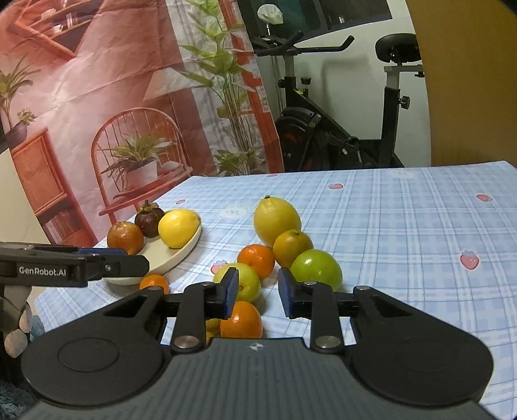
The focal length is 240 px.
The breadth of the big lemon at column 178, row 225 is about 6 cm.
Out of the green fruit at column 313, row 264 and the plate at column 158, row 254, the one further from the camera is the plate.
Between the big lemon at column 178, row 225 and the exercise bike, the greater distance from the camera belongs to the exercise bike.
